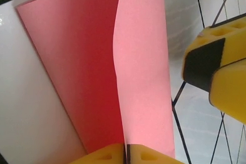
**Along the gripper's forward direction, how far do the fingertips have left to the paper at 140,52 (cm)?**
Approx. 2.1 centimeters.

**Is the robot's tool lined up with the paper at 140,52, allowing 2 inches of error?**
Yes.

